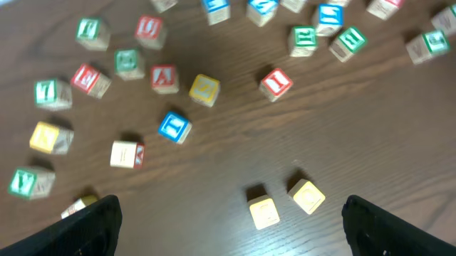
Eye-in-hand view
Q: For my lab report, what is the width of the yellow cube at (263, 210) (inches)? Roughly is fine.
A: 1 in
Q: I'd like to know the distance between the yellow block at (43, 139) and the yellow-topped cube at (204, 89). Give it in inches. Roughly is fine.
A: 8 in
